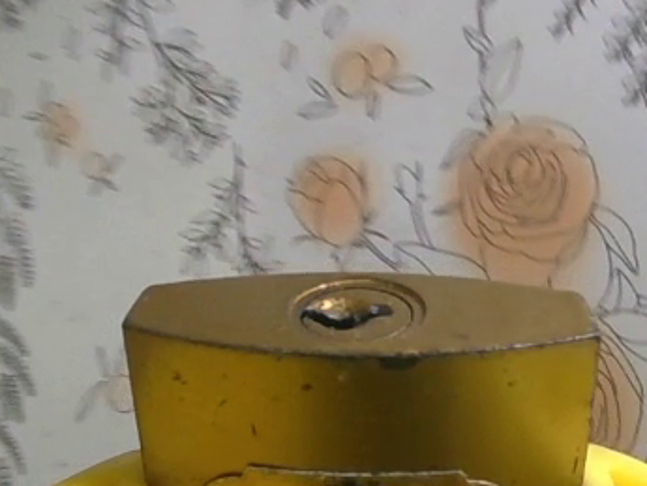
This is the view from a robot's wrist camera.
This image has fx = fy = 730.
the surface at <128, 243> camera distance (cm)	16.7
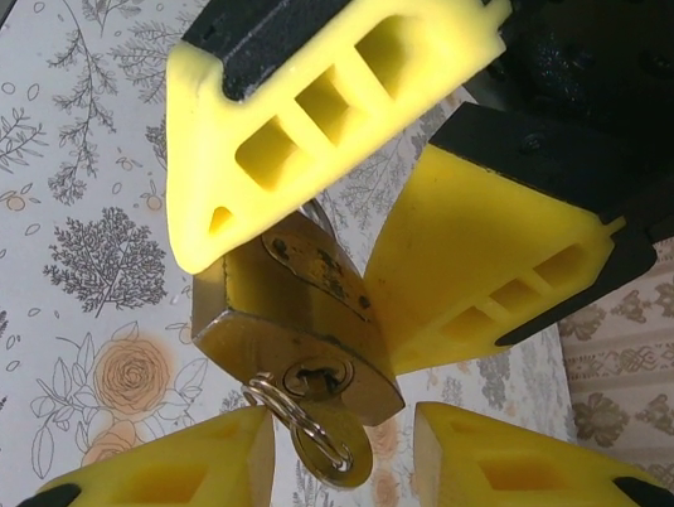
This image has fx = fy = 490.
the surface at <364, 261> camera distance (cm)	41.8
